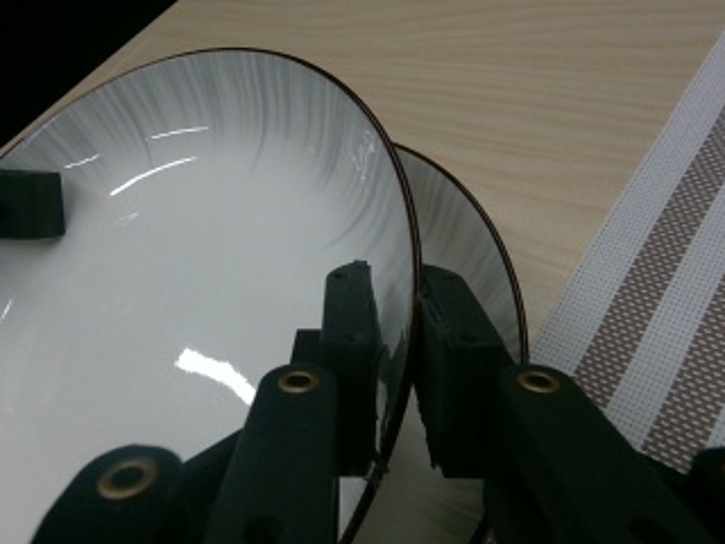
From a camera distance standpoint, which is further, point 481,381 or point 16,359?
point 16,359

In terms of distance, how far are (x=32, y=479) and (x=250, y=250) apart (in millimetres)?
105

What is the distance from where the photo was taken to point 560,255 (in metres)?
0.167

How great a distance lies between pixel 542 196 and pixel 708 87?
0.077 meters

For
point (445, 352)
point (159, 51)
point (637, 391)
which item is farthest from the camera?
point (159, 51)

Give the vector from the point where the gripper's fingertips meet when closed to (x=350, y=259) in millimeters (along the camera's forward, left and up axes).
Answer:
(11, 9, 10)

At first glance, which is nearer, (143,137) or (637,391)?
(637,391)

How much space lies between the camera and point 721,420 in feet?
0.410

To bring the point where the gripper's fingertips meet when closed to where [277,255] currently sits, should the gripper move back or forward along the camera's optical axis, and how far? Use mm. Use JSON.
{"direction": "forward", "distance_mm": 40}

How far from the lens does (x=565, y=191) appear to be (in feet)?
0.598

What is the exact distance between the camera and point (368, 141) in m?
0.113

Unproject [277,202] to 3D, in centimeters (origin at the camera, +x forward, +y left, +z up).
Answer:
(15.7, 2.7, 2.2)

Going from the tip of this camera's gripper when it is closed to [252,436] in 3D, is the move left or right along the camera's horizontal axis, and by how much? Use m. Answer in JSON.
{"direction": "left", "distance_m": 0.019}

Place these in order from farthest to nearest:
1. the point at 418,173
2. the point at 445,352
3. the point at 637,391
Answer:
the point at 418,173, the point at 637,391, the point at 445,352

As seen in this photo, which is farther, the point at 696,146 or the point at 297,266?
the point at 696,146

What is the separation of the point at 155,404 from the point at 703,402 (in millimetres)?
160

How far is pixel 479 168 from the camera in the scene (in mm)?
203

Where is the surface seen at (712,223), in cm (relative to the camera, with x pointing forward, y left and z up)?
(15.7, -11.0, 1.5)

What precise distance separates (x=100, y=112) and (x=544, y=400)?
17.5cm

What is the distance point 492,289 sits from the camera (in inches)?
4.46

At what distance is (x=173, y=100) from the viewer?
0.550 ft

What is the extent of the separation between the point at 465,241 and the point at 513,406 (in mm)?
68

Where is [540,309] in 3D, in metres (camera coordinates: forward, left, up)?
(0.158, -0.056, -0.012)

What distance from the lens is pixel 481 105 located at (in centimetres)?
22.6

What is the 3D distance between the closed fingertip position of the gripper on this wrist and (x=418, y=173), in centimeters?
5.9

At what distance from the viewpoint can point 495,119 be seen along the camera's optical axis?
217 millimetres

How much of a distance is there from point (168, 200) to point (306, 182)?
0.061m
